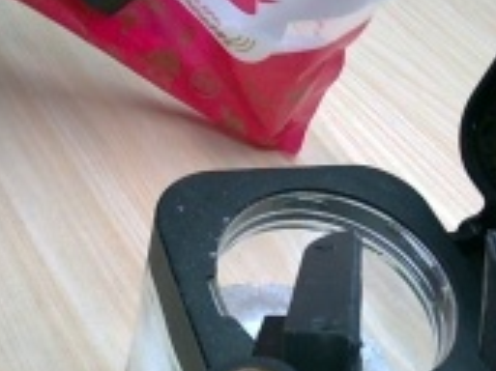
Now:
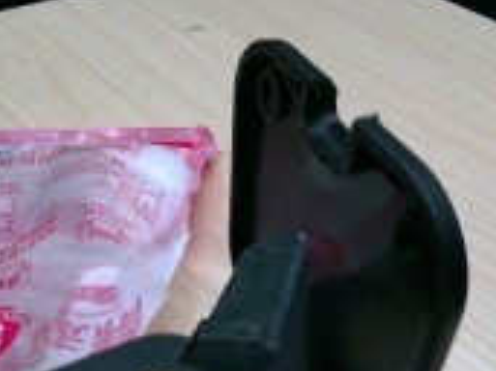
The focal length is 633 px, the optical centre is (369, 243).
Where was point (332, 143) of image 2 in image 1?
out of view
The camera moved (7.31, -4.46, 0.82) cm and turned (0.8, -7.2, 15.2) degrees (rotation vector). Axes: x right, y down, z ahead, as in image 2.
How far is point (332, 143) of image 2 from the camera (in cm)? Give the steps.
In image 1: out of view, so can't triangulate
Depth ≈ 10.9 cm
